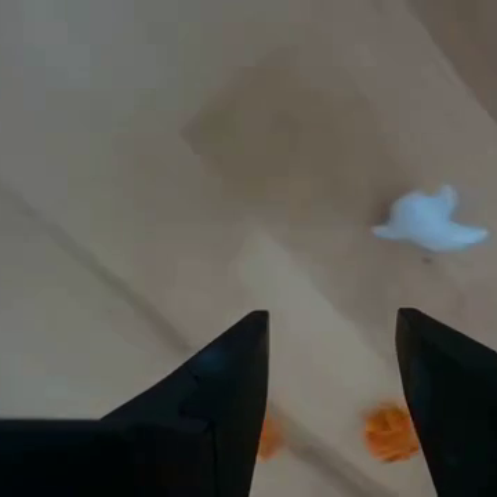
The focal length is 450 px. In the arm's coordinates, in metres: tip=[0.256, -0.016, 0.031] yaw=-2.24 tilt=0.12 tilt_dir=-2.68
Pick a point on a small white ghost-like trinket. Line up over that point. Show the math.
Small white ghost-like trinket: pixel (421, 225)
Going straight down, the gripper lands at: (310, 258)
Gap right in the picture ≈ 0.037 m
Gap up in the picture ≈ 0.010 m
Picture right, in the arm's axes = (cos(yaw), sin(yaw)) = (cos(-2.24), sin(-2.24)) = (-0.620, -0.784)
Picture up, in the arm's axes = (-sin(yaw), cos(yaw)) = (0.784, -0.620)
Move = gap right · picture right + gap up · picture up = 0.037 · (-0.620, -0.784) + 0.010 · (0.784, -0.620) = (-0.015, -0.035) m
Target = tip + move = (0.256, -0.016) + (-0.015, -0.035) = (0.241, -0.051) m
Distance to move = √((-0.015)² + (-0.035)²) = 0.038 m
Already lined up (within 0.02 m)? 0.038 ≥ 0.02, so no
